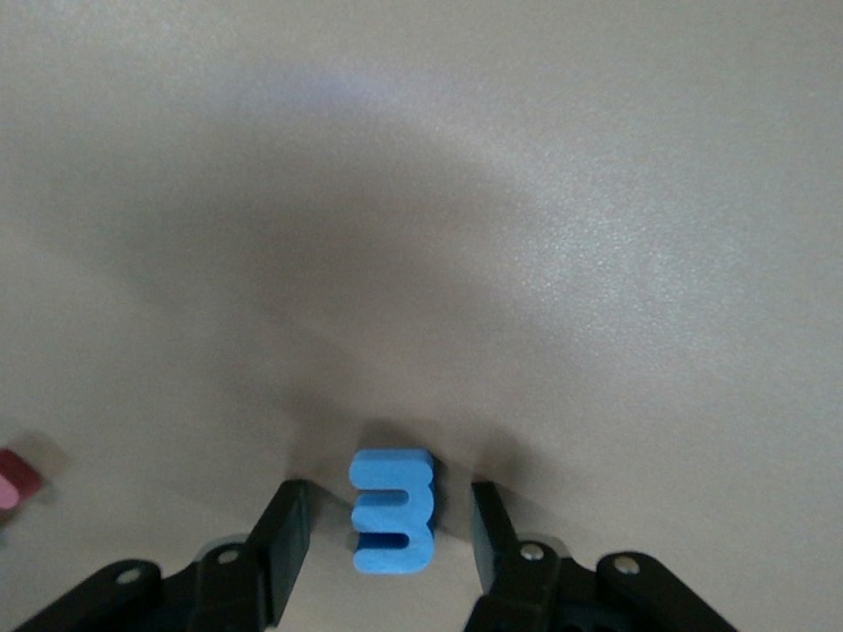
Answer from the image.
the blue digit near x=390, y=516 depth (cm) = 14.2
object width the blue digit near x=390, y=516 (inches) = 0.9
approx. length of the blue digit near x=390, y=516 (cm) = 3.6
